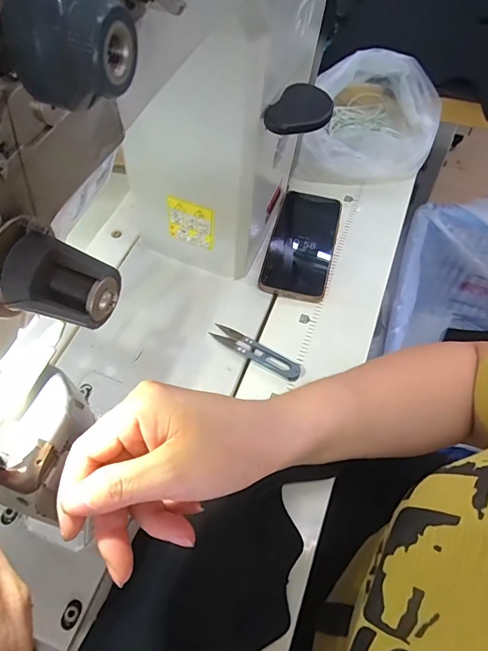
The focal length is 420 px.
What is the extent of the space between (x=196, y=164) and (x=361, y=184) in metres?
0.287

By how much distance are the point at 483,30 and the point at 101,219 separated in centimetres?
59.2

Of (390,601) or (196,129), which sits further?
(196,129)

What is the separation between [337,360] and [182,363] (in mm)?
162

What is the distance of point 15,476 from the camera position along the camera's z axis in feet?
0.722

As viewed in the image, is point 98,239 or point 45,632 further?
point 98,239

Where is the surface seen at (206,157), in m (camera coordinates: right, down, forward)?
(-0.031, -0.140, 0.353)

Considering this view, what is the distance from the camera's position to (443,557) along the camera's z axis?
0.210 meters

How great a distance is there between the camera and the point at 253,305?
47.2 centimetres

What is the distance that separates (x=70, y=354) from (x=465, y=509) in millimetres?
362

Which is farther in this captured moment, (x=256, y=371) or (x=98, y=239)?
(x=98, y=239)

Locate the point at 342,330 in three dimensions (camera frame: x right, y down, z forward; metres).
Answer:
(0.107, 0.005, 0.460)

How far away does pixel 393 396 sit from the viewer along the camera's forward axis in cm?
29.1

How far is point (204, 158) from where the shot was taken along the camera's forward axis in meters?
0.355

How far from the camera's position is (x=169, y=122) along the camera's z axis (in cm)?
33.6

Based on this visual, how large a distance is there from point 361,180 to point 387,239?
0.300ft

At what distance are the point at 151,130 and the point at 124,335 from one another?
203mm

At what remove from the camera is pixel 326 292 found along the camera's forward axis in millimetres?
484

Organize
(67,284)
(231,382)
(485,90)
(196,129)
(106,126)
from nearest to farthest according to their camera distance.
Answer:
(67,284), (106,126), (196,129), (231,382), (485,90)

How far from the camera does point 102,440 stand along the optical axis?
8.55 inches

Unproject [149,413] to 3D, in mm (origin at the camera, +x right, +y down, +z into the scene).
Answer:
(-48, 45, 215)

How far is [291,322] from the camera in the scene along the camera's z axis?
0.469 meters

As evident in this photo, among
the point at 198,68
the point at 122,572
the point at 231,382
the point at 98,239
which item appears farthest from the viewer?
the point at 98,239
